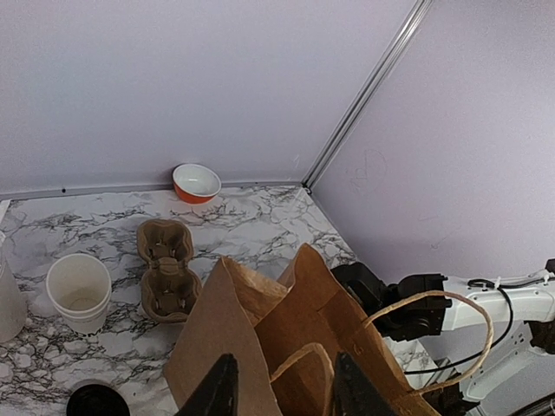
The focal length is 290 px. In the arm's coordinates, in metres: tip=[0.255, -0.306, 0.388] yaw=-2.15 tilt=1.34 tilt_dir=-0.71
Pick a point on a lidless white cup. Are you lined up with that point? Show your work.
Lidless white cup: pixel (78, 279)
Going straight down, the gripper lands: below the image
Offset right in the image ≈ -0.176 m
Offset up in the image ≈ 0.165 m
Image right, in the arm's axes = (cos(yaw), sin(yaw)) = (cos(-2.15), sin(-2.15)) = (-0.547, -0.837)
Image up, in the arm's axes = (-sin(yaw), cos(yaw)) = (0.837, -0.547)
Move = offset right * image right + offset up * image up = -0.176 * (-0.547, -0.837) + 0.165 * (0.837, -0.547) = (0.234, 0.057) m
New position = tip + move = (0.255, -0.306) + (0.234, 0.057) = (0.489, -0.249) m
Length of the move = sqrt(0.234^2 + 0.057^2) = 0.241 m
Lined up (within 0.02 m)? 0.241 >= 0.02, so no
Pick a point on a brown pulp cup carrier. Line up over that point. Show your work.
Brown pulp cup carrier: pixel (170, 288)
Going straight down, the gripper lands: below the image
Offset right in the image ≈ -0.041 m
Offset up in the image ≈ 0.247 m
Image right, in the arm's axes = (cos(yaw), sin(yaw)) = (cos(-2.15), sin(-2.15)) = (-0.547, -0.837)
Image up, in the arm's axes = (-sin(yaw), cos(yaw)) = (0.837, -0.547)
Move = offset right * image right + offset up * image up = -0.041 * (-0.547, -0.837) + 0.247 * (0.837, -0.547) = (0.229, -0.101) m
New position = tip + move = (0.255, -0.306) + (0.229, -0.101) = (0.484, -0.407) m
Length of the move = sqrt(0.229^2 + (-0.101)^2) = 0.250 m
Lined up already (within 0.02 m)? 0.250 >= 0.02, so no
